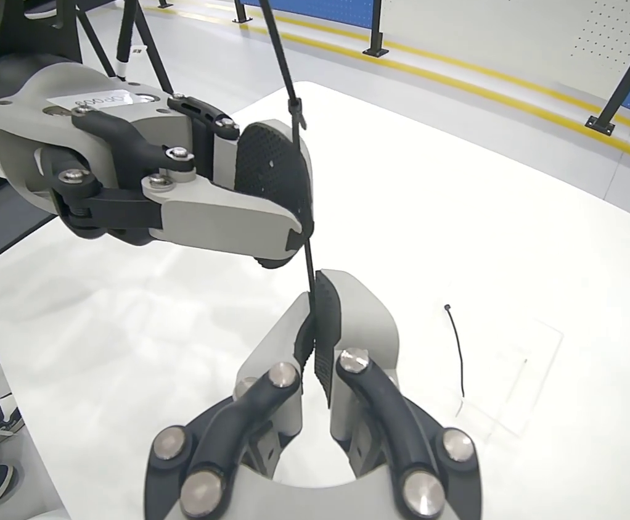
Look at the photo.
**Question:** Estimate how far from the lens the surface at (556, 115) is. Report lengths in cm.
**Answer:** 132.5

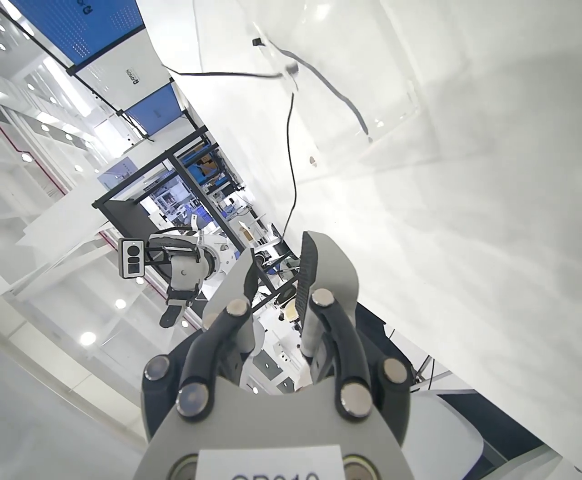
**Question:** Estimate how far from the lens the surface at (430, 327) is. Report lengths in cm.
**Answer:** 18.6

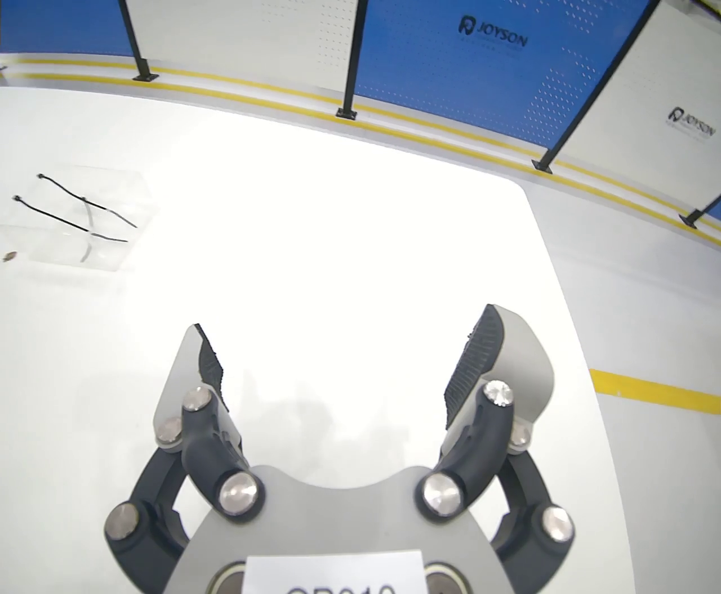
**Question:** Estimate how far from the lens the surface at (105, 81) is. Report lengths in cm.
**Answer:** 146.5

